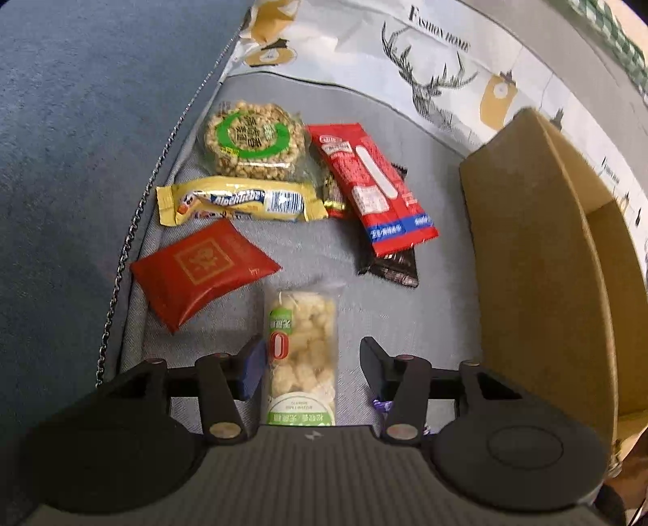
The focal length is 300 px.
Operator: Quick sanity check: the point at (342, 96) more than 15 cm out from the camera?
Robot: Yes
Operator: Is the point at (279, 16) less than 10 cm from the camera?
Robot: No
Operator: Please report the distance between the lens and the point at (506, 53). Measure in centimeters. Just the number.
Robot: 33.8
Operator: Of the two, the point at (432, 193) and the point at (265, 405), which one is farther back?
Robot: point at (432, 193)
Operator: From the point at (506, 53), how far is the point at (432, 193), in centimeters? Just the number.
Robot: 36.7
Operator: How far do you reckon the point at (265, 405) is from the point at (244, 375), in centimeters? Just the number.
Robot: 6.7
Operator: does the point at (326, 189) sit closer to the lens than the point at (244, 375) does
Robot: No
